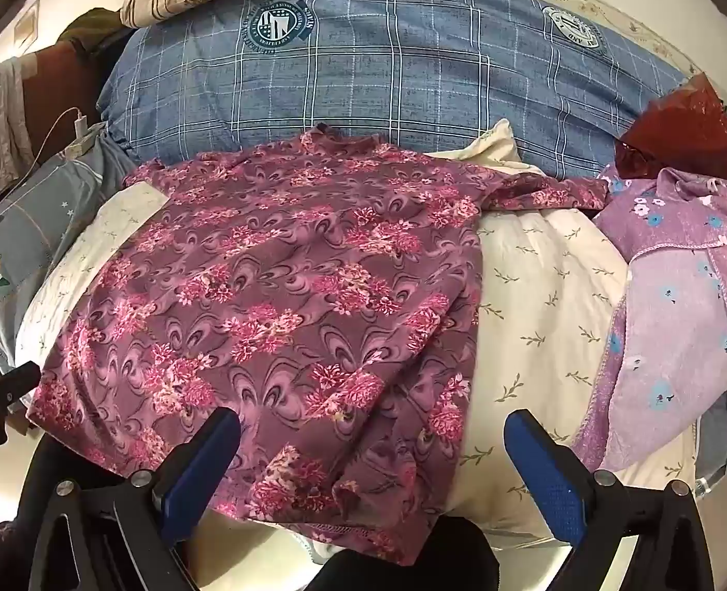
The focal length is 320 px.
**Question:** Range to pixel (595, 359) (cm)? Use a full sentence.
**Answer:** Seen from the camera, pixel (595, 359) lies at a depth of 23.7 centimetres.

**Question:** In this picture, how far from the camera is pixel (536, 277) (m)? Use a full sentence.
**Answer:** The depth of pixel (536, 277) is 0.294 metres.

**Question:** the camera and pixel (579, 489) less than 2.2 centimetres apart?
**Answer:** nope

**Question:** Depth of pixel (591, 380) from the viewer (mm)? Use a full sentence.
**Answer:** The distance between the lens and pixel (591, 380) is 224 millimetres.

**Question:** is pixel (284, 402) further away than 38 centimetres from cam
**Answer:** nope

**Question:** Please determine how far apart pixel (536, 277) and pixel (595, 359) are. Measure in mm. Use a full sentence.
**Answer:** Between pixel (536, 277) and pixel (595, 359), the distance is 104 millimetres.

